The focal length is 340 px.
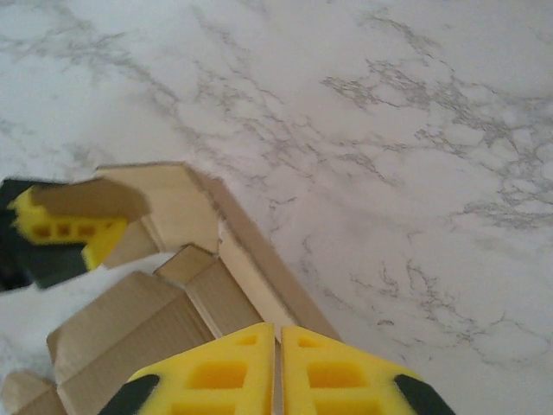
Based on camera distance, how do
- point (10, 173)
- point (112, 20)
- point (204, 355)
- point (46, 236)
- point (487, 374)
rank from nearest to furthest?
1. point (204, 355)
2. point (46, 236)
3. point (487, 374)
4. point (10, 173)
5. point (112, 20)

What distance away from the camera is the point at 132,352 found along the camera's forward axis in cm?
32.8

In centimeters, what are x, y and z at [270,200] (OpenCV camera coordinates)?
(-0.6, -1.1, 35.5)

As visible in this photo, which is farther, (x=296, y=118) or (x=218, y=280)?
(x=296, y=118)

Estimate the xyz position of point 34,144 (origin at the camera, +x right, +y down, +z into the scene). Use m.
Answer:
(-0.290, -0.079, 0.405)

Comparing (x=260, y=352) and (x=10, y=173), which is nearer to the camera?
(x=260, y=352)

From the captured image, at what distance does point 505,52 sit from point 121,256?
1.457 ft

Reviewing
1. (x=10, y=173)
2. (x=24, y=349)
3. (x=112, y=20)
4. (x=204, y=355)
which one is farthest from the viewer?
(x=112, y=20)

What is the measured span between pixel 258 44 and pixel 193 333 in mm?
328

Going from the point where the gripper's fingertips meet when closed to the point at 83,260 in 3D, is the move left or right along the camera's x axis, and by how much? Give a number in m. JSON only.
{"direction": "left", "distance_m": 0.122}

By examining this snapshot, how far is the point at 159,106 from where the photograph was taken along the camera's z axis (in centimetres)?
39.6

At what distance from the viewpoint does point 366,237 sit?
0.34 metres

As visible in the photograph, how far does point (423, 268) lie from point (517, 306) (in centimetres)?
8.6

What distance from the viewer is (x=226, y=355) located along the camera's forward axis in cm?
7.1

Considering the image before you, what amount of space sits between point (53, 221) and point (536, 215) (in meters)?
0.40

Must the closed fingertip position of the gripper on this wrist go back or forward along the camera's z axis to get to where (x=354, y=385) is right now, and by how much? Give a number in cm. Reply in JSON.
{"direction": "back", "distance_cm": 2.3}

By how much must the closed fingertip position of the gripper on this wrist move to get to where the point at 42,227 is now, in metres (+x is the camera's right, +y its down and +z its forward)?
(-0.139, -0.026, 0.107)

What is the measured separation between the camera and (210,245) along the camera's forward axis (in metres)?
0.31

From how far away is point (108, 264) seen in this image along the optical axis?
315mm

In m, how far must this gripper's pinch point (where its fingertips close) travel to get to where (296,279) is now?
0.24

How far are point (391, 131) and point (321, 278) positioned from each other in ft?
0.56

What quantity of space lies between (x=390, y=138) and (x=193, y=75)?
23.8 centimetres

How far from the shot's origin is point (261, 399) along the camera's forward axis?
5.7 centimetres

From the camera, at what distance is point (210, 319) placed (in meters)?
0.33

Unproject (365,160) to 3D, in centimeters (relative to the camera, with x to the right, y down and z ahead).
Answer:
(9.2, -5.2, 35.3)

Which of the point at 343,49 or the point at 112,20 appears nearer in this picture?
the point at 343,49

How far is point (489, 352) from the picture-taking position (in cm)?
30.1
